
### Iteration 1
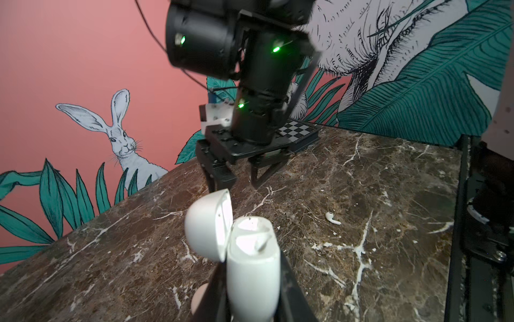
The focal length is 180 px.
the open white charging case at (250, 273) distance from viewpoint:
6 centimeters

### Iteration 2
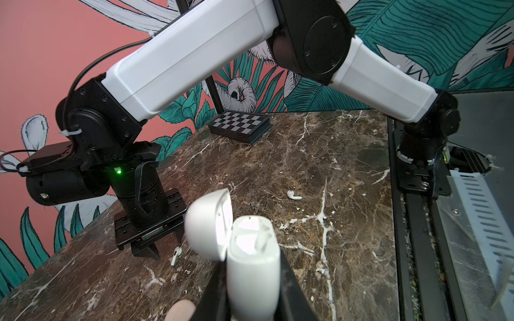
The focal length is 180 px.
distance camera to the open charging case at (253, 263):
6 centimeters
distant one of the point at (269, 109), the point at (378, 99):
the point at (269, 109)
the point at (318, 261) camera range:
29 centimeters

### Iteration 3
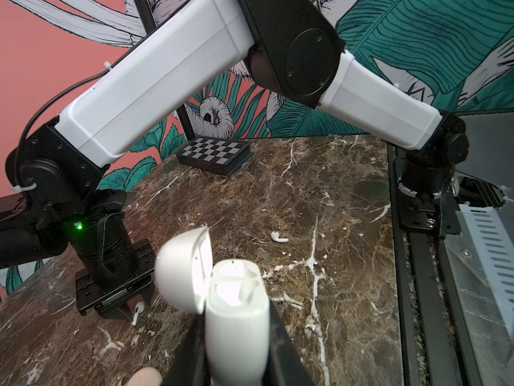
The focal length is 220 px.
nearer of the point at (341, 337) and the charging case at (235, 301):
the charging case at (235, 301)
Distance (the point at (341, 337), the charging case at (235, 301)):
27 centimeters

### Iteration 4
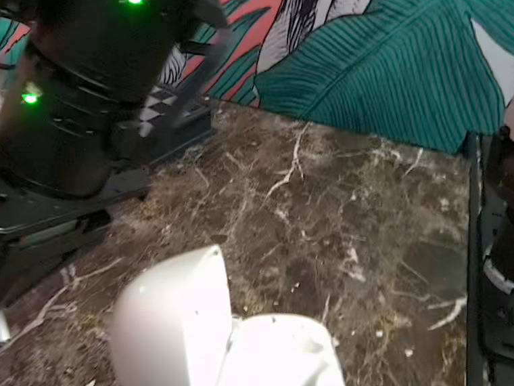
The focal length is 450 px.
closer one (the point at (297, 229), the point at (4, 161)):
the point at (4, 161)
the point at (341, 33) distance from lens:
69 centimeters
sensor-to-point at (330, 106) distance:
76 centimeters
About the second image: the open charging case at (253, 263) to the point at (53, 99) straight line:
68 centimeters
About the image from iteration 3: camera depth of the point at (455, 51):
54 centimeters
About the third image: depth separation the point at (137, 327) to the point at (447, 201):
6 centimeters
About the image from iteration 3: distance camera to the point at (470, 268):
31 centimeters
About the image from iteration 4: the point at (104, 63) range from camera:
18 centimeters
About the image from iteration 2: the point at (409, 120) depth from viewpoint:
30 centimeters
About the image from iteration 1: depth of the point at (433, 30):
47 centimeters
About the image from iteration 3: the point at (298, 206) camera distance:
46 centimeters
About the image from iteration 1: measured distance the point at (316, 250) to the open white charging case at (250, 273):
33 centimeters
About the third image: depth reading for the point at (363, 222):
40 centimeters
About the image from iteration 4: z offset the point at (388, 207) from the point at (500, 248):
12 centimeters
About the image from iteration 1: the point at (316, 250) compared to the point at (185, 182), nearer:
the point at (316, 250)
